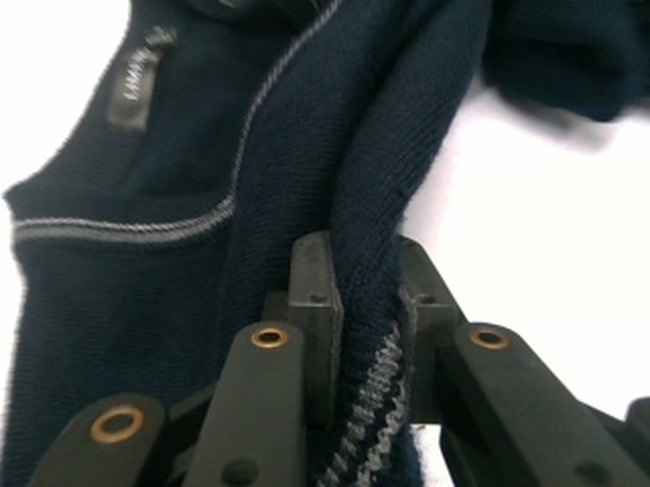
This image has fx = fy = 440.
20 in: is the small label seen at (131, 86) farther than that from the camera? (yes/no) no
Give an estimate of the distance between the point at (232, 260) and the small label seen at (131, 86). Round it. Roughly 4 in in a straight line.
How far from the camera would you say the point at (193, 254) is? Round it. The camera is 6 in from the point at (193, 254).
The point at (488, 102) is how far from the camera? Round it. Around 8 in.
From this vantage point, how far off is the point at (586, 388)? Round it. Looks like 6 in.
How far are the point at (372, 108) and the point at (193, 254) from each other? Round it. About 3 in apart.
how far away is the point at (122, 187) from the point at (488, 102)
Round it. Straight line: 7 in.
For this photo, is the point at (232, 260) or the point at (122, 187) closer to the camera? The closer one is the point at (232, 260).
